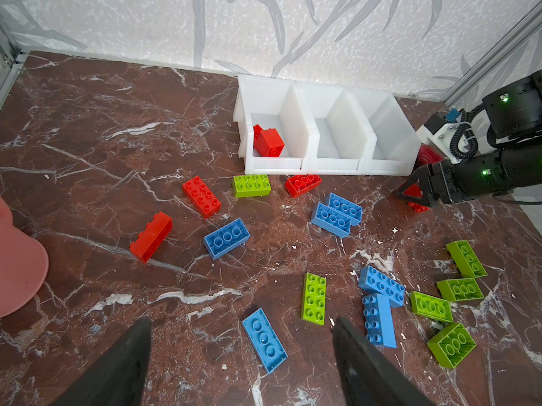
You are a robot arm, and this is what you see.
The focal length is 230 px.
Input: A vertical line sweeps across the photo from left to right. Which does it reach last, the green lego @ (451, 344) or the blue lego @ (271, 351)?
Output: the green lego
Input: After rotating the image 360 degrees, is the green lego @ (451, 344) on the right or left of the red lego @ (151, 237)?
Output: right
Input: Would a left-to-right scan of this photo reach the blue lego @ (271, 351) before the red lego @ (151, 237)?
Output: no
